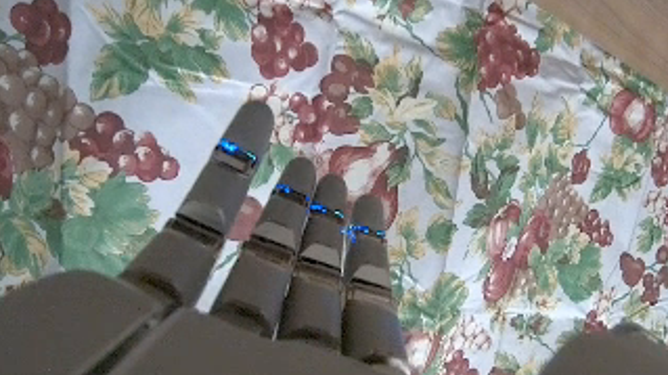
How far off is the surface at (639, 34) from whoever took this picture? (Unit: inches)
19.2 in.
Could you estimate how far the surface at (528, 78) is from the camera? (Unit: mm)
509 mm.
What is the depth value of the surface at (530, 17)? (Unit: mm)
505 mm.
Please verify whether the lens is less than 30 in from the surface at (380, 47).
Yes.
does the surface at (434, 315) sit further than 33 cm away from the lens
Yes.
